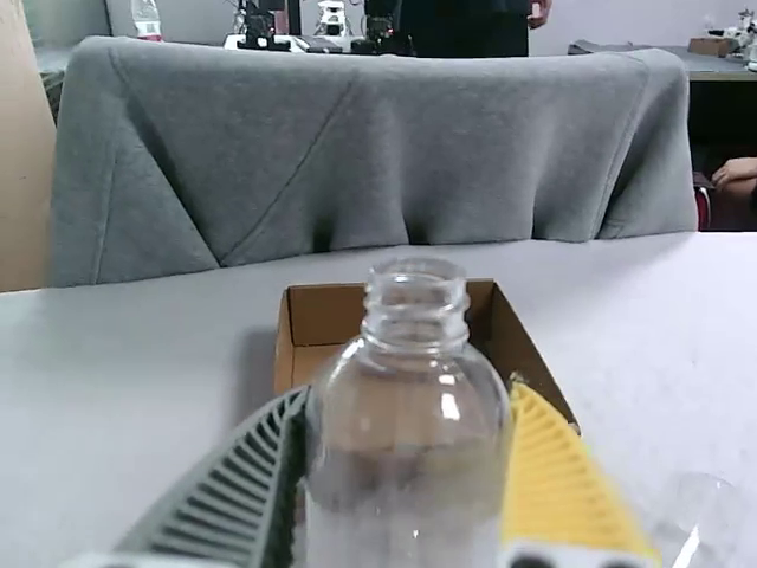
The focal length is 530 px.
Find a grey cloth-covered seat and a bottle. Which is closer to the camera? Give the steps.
Grey cloth-covered seat: at (206, 159), depth ≈ 44.9 cm
Bottle: at (408, 428), depth ≈ 9.5 cm
Compare the depths: 9.5 < 44.9
Closer to the camera: bottle
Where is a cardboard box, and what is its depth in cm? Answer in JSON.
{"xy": [319, 316], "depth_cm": 42.2}
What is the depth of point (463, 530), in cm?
10.0
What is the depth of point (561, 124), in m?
0.491
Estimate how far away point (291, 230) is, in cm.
50.7
